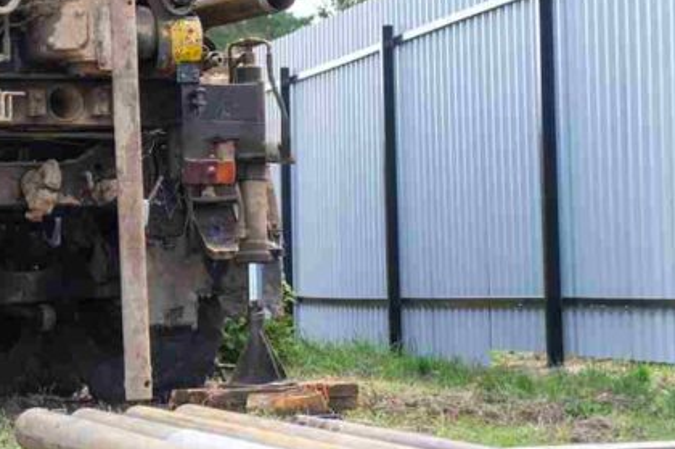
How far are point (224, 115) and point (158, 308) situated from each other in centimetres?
101

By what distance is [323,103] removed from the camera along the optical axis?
1884cm

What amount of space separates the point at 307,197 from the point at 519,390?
21.2ft

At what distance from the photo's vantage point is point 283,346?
51.6ft

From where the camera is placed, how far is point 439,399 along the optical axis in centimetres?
1299

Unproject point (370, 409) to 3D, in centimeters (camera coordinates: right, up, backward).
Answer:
(17, -95, -1238)

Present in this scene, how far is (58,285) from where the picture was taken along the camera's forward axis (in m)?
12.3

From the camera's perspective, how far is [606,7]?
1327 centimetres

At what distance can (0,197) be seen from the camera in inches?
453

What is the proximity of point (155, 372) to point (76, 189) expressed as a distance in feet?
4.39

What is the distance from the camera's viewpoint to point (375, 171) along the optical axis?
694 inches

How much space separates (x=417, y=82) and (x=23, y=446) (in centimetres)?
792

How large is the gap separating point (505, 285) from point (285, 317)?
159 cm

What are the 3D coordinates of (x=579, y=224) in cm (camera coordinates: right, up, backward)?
(138, 0, -1372)

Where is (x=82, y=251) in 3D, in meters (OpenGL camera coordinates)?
(-1.32, -0.14, -12.36)

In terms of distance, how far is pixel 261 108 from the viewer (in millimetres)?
11954

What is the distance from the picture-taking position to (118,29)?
10979 mm

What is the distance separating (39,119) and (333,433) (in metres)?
3.35
